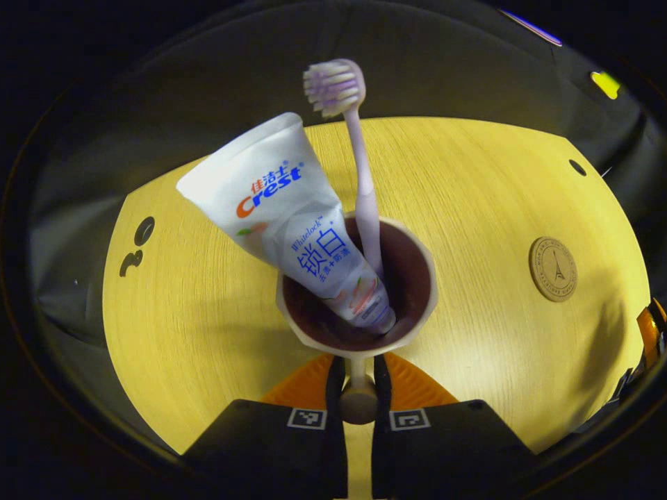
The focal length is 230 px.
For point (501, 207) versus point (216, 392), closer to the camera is point (216, 392).
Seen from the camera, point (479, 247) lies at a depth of 20 cm.
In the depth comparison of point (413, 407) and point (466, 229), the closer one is point (413, 407).
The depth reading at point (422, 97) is 24 cm.
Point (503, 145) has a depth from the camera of 26 cm.
